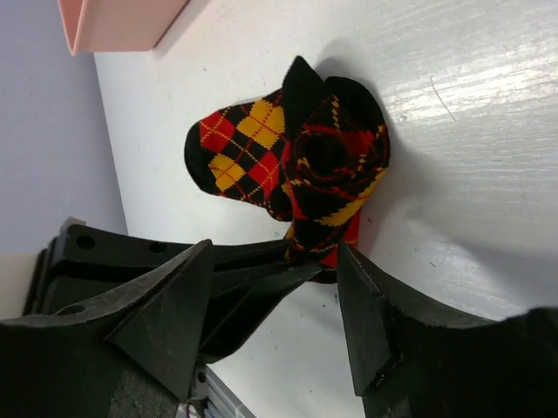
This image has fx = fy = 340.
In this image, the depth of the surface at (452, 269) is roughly 5.9 inches.
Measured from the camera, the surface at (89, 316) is 2.7 inches away.
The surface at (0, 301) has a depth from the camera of 5.6 inches.
